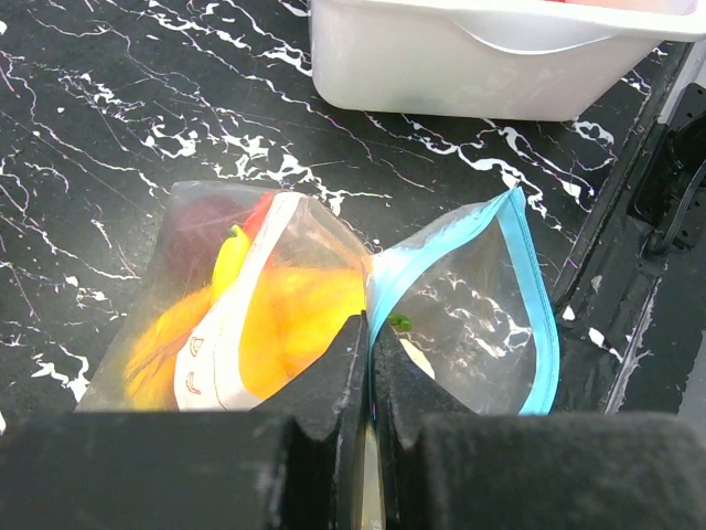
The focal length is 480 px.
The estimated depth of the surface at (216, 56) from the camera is 0.43 meters.
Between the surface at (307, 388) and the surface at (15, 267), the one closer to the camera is the surface at (307, 388).
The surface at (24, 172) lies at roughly 0.36 meters from the camera.
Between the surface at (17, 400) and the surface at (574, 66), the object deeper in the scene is the surface at (574, 66).
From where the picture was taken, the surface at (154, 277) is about 0.35 meters away.
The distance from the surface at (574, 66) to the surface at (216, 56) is 0.30 meters.
